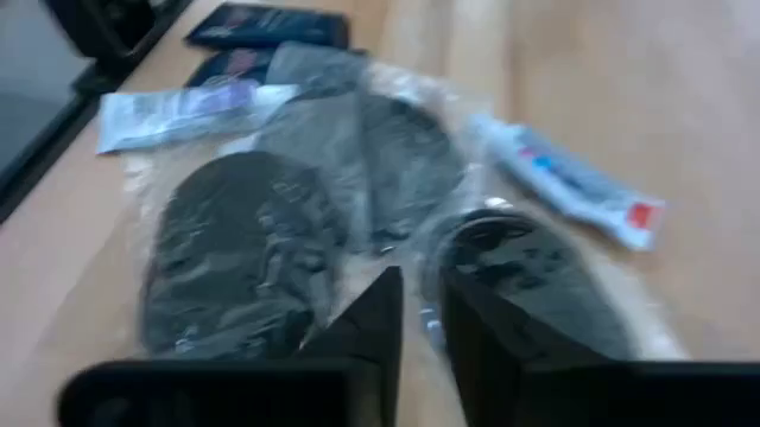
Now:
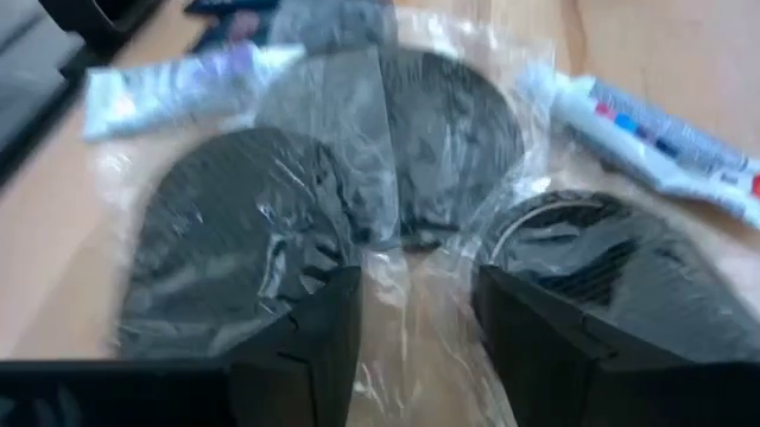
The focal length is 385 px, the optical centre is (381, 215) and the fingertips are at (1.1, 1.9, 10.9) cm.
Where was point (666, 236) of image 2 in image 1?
[563, 249]
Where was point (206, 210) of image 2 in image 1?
[216, 216]
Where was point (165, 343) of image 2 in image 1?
[182, 321]
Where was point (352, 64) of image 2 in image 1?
[335, 107]
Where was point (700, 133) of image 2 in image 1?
[596, 173]
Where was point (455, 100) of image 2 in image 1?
[415, 139]
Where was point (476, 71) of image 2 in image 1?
[433, 118]
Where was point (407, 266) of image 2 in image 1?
[377, 267]
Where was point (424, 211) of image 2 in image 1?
[388, 224]
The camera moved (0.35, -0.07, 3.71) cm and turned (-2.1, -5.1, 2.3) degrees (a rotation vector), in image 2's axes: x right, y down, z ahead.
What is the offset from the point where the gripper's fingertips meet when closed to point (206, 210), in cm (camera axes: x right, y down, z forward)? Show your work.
Match in image 1: (216, 216)
Lens distortion: small
With the camera's turn undone = (216, 216) rotated by (2.1, 5.1, -2.3) degrees = (255, 208)
Parallax in x = 255 - 206 = 49 px
Pixels from centre = 255 - 381 = -126 px
Depth = (focal length * move right - pixels from centre * move ahead) / parallax = (385 * 0.35 - (-126) * 3.71) / 49 = (134.75 - (-467.46)) / 49 = 602.21 / 49 = 12.3 cm
Right of the camera = (x - centre x) * depth / focal length = (206 - 381) * 12.3 / 385 = -5.6 cm
Down from the camera = (y - centre y) * depth / focal length = (210 - 215) * 12.3 / 385 = -0.2 cm
From the fingertips = (right, down, depth) - fingertips = (-5.6, -0.2, 12.3) - (1.1, 1.9, 10.9) = (-6.7, -2.1, 1.4) cm
Between the fingers? no
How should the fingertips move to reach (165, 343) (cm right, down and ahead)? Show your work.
Match in image 1: (182, 321)
Lens distortion: small
With the camera's turn undone = (182, 321) rotated by (2.1, 5.1, -2.3) degrees = (229, 309)
Parallax in x = 229 - 165 = 64 px
Pixels from centre = 229 - 381 = -152 px
Depth = (focal length * move right - pixels from centre * move ahead) / parallax = (385 * 0.35 - (-152) * 3.71) / 64 = (134.75 - (-563.92)) / 64 = 698.67 / 64 = 10.9 cm
Right of the camera = (x - centre x) * depth / focal length = (165 - 381) * 10.9 / 385 = -6.1 cm
Down from the camera = (y - centre y) * depth / focal length = (343 - 215) * 10.9 / 385 = 3.6 cm
From the fingertips = (right, down, depth) - fingertips = (-6.1, 3.6, 10.9) - (1.1, 1.9, 10.9) = (-7.2, 1.7, 0.0) cm
Between the fingers? no
